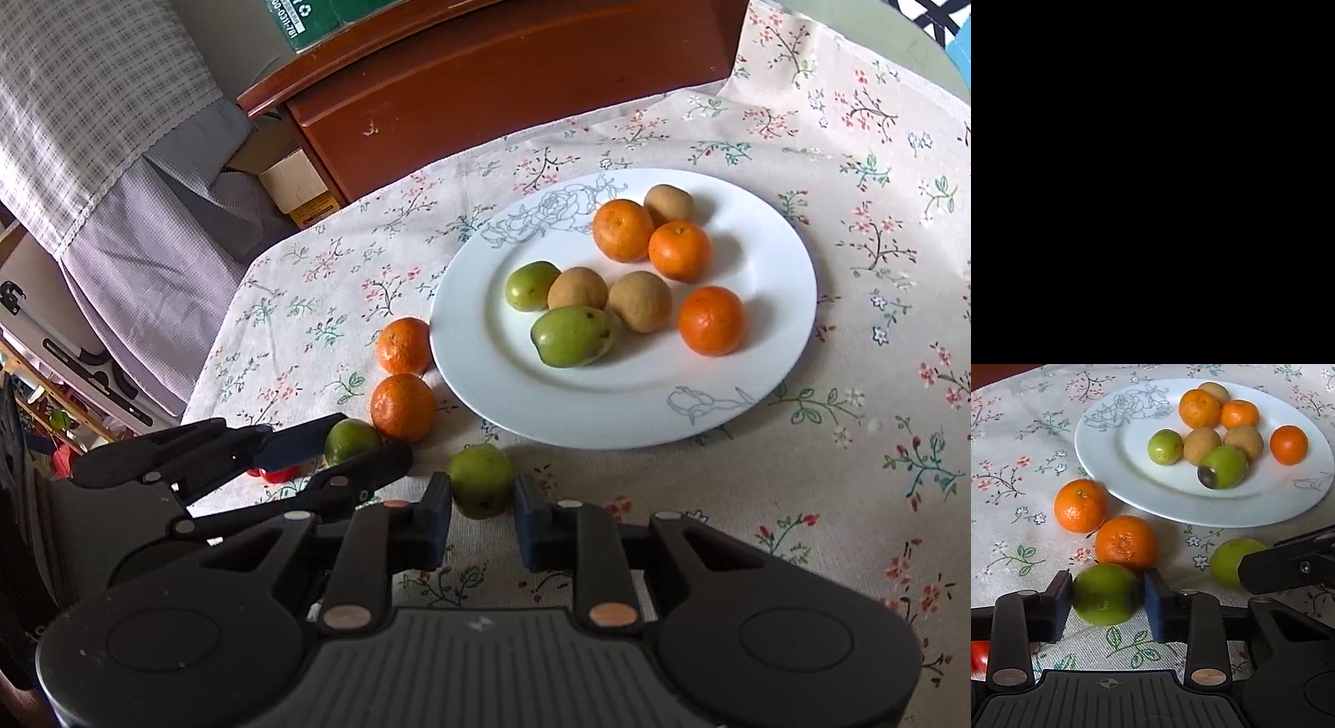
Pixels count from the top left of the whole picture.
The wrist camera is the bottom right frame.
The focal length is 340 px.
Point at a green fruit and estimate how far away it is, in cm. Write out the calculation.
Position in the image: (1106, 594)
Endpoints: (1107, 564), (1107, 626)
Size in the image = 626 - 564 = 62 px
Physical size ≈ 2.8 cm
Distance from the camera = focal length · physical size / size in the image = 340 · 2.8 / 62 = 15.4 cm
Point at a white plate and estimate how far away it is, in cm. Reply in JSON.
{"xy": [1282, 501], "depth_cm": 19.4}
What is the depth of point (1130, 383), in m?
0.348
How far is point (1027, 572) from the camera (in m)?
0.184
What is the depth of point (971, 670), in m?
0.134
